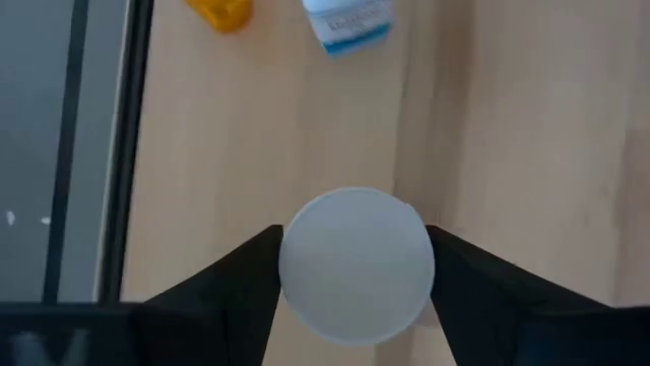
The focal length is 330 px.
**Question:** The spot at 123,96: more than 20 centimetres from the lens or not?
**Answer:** yes

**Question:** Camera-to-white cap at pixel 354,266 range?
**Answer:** approximately 8.8 centimetres

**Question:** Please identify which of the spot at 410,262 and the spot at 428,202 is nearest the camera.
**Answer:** the spot at 410,262

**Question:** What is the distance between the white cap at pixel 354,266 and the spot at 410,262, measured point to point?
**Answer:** approximately 1.5 centimetres

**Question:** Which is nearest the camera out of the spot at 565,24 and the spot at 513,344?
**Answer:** the spot at 513,344

